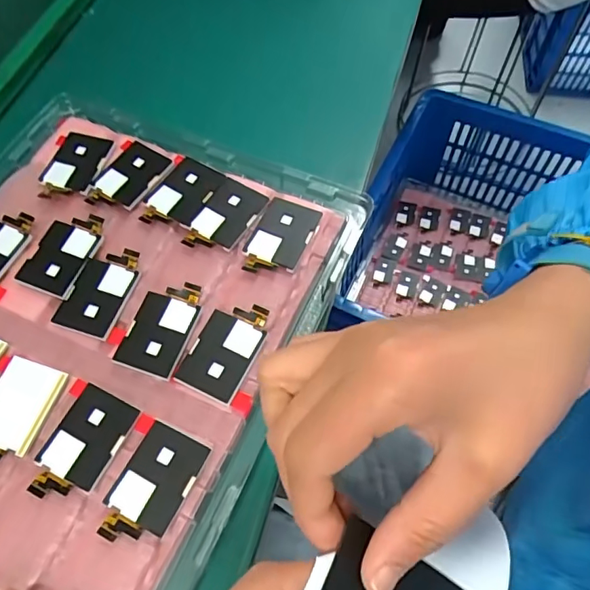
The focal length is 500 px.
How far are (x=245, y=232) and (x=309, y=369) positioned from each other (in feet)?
0.464

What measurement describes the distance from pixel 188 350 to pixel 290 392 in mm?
98

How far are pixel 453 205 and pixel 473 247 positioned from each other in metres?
0.104

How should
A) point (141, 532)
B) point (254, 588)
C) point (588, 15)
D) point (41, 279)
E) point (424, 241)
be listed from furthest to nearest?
point (588, 15)
point (424, 241)
point (41, 279)
point (141, 532)
point (254, 588)

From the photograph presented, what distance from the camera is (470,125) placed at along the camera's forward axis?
887 millimetres

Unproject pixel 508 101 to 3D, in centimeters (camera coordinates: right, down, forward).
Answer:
(57.4, -51.9, 134.7)

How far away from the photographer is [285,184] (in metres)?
0.358

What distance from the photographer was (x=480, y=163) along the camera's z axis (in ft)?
3.097

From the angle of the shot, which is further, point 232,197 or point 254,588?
point 232,197

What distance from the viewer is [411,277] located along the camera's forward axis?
0.843 meters

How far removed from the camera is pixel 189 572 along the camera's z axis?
24.1 cm

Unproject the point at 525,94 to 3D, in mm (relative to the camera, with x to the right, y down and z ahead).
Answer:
(608, -529, 1326)

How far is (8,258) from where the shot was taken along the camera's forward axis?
1.033 feet

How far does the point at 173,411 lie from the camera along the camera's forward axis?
0.899 ft

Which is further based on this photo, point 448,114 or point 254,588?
point 448,114

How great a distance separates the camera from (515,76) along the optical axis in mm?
1247

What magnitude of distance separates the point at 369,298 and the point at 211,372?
588 millimetres

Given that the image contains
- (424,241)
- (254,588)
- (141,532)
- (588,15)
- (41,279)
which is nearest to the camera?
(254,588)

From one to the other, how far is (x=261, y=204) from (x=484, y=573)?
0.236m

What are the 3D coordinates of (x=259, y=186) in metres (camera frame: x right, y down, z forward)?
(-0.024, -0.073, 0.337)

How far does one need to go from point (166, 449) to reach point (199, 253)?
4.76 inches

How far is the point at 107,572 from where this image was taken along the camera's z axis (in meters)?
0.236

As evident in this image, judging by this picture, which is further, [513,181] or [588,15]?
[588,15]
